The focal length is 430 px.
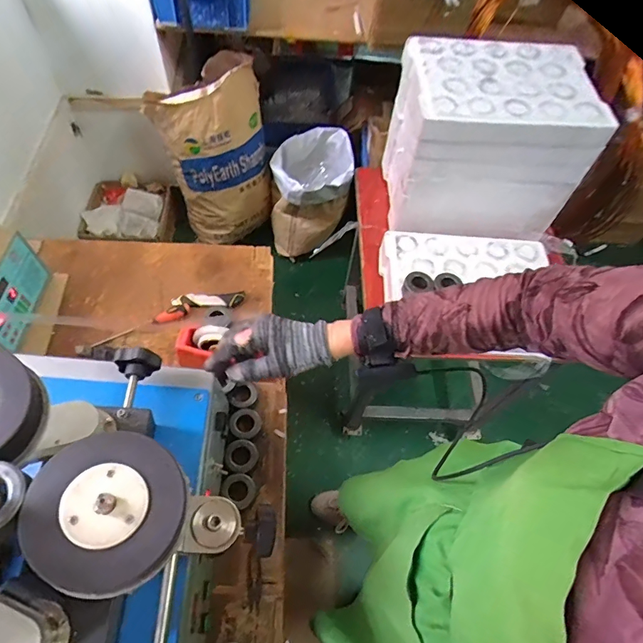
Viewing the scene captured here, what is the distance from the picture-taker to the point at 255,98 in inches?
60.33

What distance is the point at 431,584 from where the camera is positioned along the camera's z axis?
43.6cm

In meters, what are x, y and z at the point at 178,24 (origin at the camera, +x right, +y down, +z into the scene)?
(-0.442, -0.912, 1.357)

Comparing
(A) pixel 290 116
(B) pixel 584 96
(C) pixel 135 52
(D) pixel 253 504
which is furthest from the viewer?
(A) pixel 290 116

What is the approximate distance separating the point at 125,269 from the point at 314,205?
0.90 m

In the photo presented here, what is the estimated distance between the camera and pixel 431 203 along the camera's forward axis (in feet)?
3.34

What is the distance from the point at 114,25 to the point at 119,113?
0.955ft

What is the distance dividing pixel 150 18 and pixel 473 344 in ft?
4.84

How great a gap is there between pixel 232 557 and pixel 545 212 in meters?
0.98

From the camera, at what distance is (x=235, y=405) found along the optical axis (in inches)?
32.57

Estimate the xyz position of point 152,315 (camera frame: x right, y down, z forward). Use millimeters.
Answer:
(-378, -11, 947)

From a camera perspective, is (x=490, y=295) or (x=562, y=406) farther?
(x=562, y=406)

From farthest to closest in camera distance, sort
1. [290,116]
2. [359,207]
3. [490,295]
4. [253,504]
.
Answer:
[290,116]
[359,207]
[253,504]
[490,295]

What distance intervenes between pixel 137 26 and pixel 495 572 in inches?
65.81

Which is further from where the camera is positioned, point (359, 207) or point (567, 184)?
point (359, 207)

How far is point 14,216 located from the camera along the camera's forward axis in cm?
126.4

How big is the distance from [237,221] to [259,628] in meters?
1.47

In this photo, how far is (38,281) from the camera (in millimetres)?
931

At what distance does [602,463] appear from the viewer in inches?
10.05

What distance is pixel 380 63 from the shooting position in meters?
2.07

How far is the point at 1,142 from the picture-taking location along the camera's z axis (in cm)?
122.5

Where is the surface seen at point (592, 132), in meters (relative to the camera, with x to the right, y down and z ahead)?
(0.537, -0.373, 0.881)
